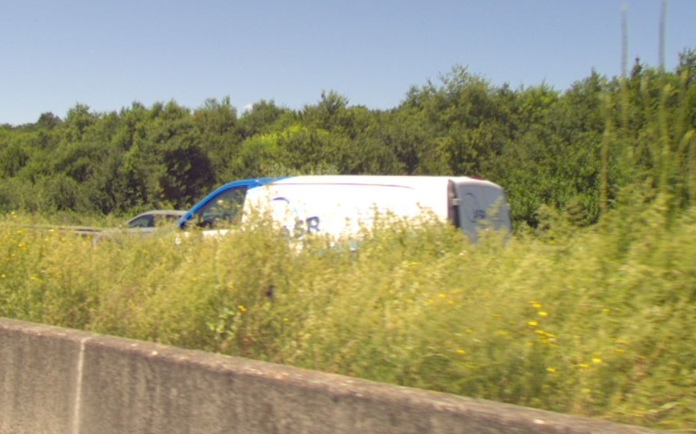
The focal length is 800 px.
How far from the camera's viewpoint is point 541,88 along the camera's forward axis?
208 feet

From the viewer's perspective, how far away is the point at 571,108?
187ft

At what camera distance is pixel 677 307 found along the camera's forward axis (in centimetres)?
332

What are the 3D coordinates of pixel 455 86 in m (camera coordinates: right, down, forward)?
(7.64, -9.38, 61.01)

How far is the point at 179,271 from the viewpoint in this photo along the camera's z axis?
5.73 metres

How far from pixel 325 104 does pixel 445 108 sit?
60.4 ft

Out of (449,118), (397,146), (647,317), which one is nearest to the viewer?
(647,317)

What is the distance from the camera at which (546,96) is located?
6314 cm

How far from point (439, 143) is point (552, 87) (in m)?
12.7

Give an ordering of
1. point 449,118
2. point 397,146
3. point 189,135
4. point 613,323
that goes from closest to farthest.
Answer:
point 613,323 → point 397,146 → point 449,118 → point 189,135

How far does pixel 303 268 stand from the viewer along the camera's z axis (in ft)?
13.3

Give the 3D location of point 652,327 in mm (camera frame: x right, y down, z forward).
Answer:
(1119, 400, 3312)

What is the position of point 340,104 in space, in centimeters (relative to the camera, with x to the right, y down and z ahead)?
(-95, -1061, 7774)

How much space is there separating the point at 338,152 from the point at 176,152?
1291 inches

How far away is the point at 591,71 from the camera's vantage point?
5910cm

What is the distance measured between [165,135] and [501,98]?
31911 millimetres

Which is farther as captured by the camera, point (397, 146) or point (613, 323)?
point (397, 146)

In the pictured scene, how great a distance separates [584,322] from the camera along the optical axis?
10.0 feet

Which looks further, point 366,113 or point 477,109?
point 366,113

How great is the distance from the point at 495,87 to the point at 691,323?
61731mm

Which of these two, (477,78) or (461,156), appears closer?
(461,156)

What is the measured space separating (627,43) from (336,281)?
1727 millimetres

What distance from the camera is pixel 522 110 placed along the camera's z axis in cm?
6151
